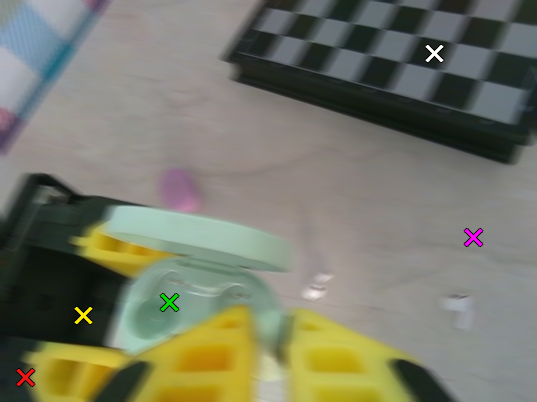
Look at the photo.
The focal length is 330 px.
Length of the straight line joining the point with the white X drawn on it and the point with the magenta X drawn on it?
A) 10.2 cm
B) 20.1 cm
B) 20.1 cm
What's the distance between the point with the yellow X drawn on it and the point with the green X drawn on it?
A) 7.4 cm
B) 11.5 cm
A) 7.4 cm
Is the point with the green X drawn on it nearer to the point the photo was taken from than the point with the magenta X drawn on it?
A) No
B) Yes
B) Yes
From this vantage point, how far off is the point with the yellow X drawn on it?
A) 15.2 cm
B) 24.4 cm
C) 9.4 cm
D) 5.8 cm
A) 15.2 cm
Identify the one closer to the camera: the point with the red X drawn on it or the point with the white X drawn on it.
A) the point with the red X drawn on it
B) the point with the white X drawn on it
A) the point with the red X drawn on it
